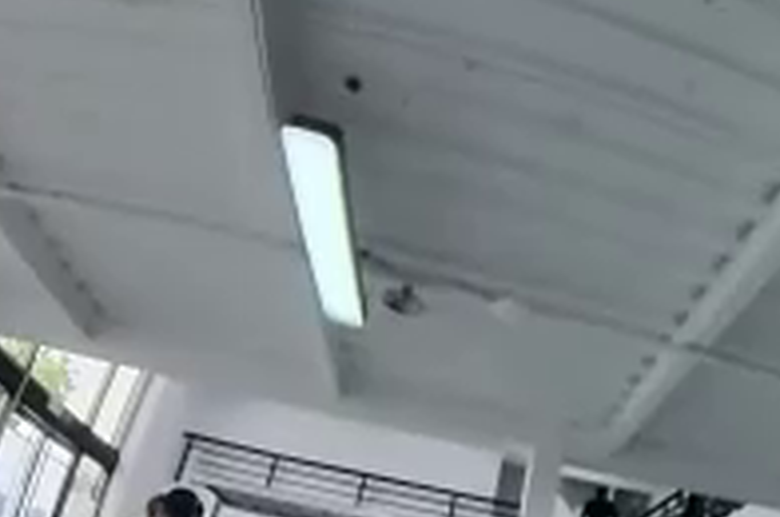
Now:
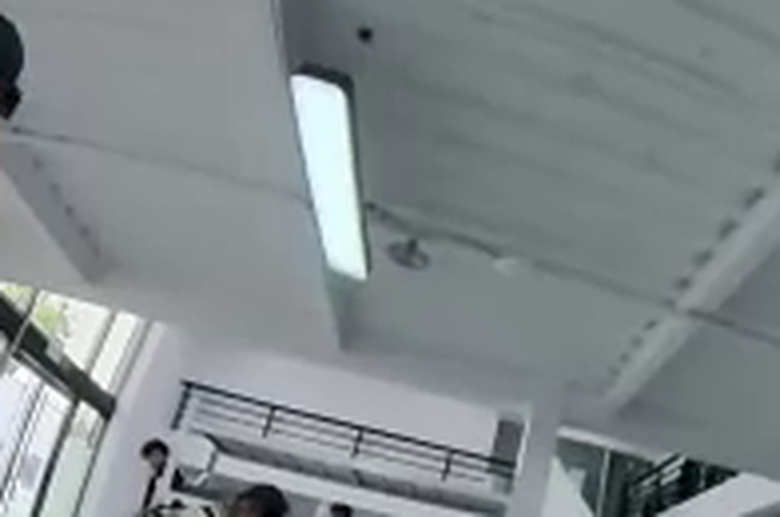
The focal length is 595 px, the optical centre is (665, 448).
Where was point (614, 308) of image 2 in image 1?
[612, 346]
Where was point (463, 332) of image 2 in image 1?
[462, 375]
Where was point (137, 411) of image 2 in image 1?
[139, 464]
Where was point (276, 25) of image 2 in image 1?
[265, 77]
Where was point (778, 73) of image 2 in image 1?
[763, 105]
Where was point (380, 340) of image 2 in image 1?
[379, 387]
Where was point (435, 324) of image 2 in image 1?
[434, 369]
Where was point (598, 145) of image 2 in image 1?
[589, 185]
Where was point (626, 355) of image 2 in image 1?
[626, 392]
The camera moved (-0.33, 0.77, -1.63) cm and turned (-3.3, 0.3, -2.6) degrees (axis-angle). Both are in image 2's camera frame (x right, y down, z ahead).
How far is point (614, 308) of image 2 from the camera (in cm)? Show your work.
In image 1: (612, 346)
Lens distortion: small
Without the rotation = (612, 346) rotated by (3.3, -0.3, 2.6) degrees = (614, 308)
Shift in x = 614 - 614 = 0 px, too small to triangulate
Depth by eye: about 337.0 cm
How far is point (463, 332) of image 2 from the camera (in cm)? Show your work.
In image 1: (462, 375)
Lens distortion: small
Without the rotation = (462, 375) rotated by (3.3, -0.3, 2.6) degrees = (461, 330)
Shift in x = 461 - 463 = -2 px, too small to triangulate
Depth by eye: about 382.3 cm
